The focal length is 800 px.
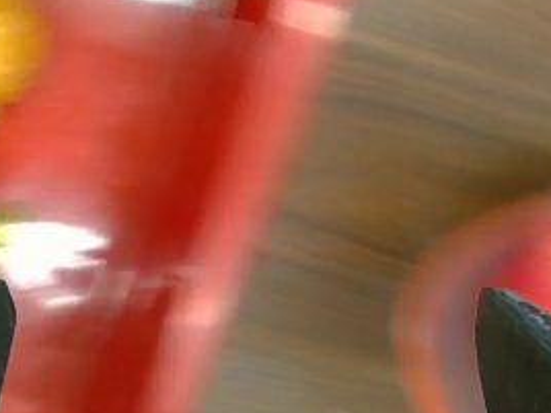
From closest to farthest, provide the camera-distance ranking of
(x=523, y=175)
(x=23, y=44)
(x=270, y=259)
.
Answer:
(x=23, y=44)
(x=270, y=259)
(x=523, y=175)

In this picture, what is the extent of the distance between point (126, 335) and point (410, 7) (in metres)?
0.186

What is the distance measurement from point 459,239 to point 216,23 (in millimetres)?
157

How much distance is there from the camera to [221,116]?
0.959 ft

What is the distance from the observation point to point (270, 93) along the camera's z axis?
0.257 m

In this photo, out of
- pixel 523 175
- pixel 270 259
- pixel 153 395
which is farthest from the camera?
pixel 523 175

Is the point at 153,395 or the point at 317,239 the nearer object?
the point at 153,395

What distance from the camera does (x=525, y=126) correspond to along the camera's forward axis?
1.263 feet

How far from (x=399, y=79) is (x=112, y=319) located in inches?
6.39

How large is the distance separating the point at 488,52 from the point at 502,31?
1.2 centimetres

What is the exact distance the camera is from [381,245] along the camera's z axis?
1.219ft

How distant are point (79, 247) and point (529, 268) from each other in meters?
0.175

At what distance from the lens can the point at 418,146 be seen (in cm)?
36.8

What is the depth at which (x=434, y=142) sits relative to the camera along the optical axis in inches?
14.56

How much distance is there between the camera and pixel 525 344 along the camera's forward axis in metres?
0.122

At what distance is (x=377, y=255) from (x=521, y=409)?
0.249 metres

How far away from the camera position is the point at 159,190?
0.326 m

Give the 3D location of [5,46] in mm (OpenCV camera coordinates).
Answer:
(-94, -56, 279)

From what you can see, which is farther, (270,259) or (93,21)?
(270,259)

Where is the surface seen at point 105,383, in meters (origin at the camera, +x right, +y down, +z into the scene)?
(-0.067, 0.070, 0.322)

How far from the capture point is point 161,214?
12.64 inches

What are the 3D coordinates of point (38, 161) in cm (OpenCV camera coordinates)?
(-9.2, -1.8, 31.0)

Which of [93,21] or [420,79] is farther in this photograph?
[420,79]
